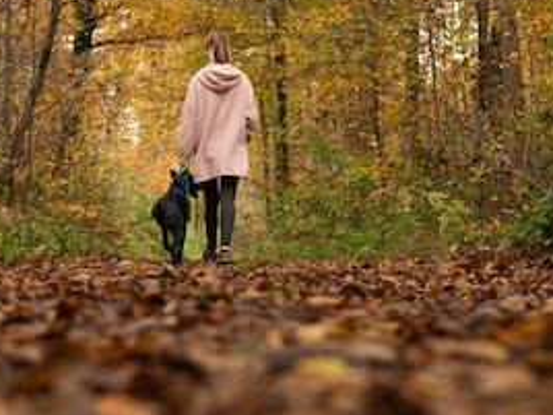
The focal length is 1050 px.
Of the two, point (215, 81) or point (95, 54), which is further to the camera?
point (95, 54)

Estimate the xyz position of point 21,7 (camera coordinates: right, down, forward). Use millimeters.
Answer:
(-3753, -2949, 15292)

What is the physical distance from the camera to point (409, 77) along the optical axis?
18.5 meters

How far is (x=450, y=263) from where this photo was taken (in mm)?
9886

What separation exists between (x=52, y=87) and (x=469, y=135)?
688 centimetres

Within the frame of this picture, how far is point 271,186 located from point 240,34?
357cm

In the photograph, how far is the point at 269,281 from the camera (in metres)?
6.61

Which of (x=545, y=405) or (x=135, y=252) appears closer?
(x=545, y=405)

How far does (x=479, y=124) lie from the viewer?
15.2 meters

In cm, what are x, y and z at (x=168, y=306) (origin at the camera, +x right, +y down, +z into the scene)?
(-48, 44, 458)

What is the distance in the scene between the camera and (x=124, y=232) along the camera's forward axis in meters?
19.4

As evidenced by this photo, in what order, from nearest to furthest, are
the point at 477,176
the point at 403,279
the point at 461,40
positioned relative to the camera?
the point at 403,279 < the point at 477,176 < the point at 461,40

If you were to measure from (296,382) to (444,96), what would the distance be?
49.5ft

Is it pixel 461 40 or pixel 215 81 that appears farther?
pixel 461 40

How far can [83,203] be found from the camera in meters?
18.4

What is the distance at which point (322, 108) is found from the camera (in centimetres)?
2153

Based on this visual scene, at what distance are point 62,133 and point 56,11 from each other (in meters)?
4.14

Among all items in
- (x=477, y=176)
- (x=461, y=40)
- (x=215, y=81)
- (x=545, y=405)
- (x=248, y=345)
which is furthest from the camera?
(x=461, y=40)

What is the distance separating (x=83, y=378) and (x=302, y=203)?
1662 centimetres

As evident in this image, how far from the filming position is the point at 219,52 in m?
10.2

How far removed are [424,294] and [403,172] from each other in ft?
32.7

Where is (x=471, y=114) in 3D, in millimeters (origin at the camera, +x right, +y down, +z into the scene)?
(2946, -1405, 16082)

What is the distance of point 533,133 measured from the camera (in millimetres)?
12762
